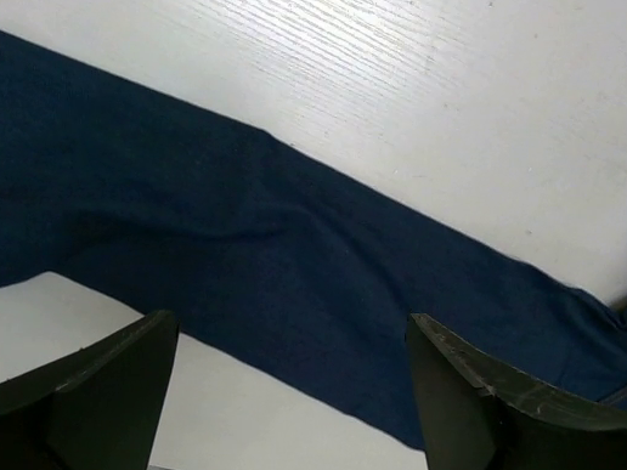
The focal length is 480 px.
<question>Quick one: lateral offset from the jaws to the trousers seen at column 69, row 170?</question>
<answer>Looks like 152mm to the left.</answer>
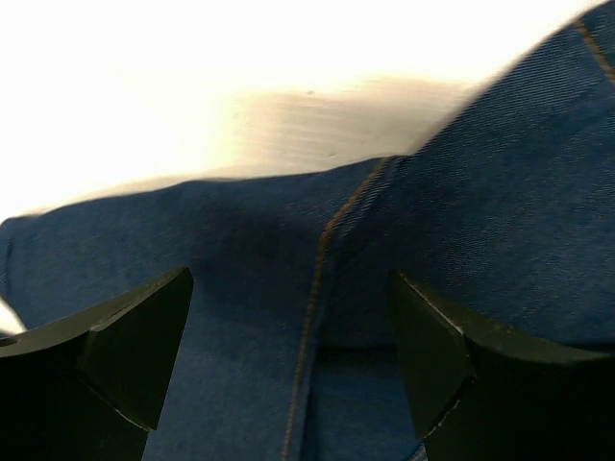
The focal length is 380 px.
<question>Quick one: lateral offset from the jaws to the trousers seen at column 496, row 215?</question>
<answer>Looks like 87mm to the right.</answer>
